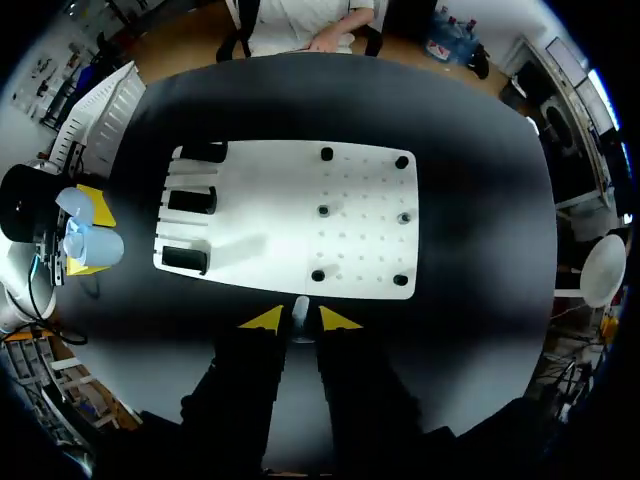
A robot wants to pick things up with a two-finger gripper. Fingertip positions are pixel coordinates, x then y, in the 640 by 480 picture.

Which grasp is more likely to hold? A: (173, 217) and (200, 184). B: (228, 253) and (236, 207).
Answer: A

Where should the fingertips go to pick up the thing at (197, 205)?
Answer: [[197, 223], [202, 185]]

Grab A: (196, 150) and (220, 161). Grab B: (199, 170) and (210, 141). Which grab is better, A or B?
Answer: B

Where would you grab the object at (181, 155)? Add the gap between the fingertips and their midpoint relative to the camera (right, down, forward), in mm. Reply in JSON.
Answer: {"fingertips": [[203, 172], [212, 139]], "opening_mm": 43, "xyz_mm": [-116, -90, 213]}

